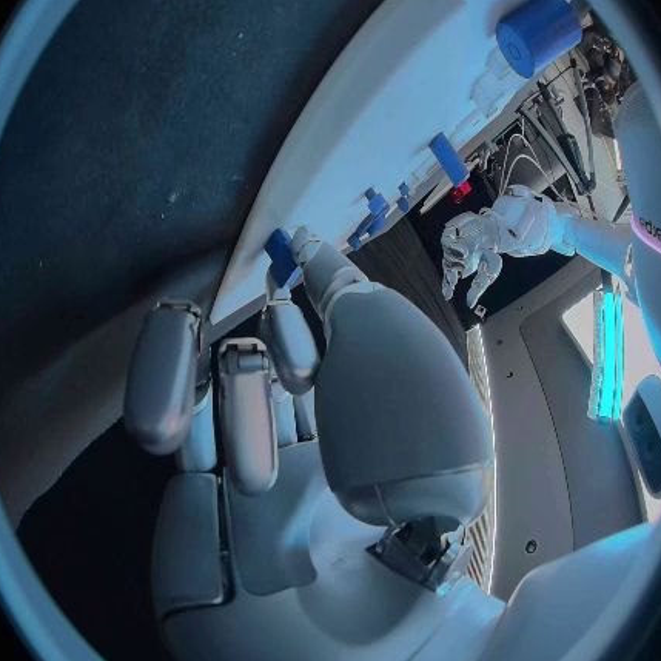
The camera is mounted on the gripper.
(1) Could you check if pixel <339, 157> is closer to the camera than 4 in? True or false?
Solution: True.
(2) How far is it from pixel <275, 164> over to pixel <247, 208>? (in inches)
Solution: 1.0
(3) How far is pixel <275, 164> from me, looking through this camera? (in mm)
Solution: 77
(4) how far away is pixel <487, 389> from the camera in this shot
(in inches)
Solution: 71.0
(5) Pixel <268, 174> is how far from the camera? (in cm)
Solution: 8.0
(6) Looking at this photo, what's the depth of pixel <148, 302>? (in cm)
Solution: 8.0
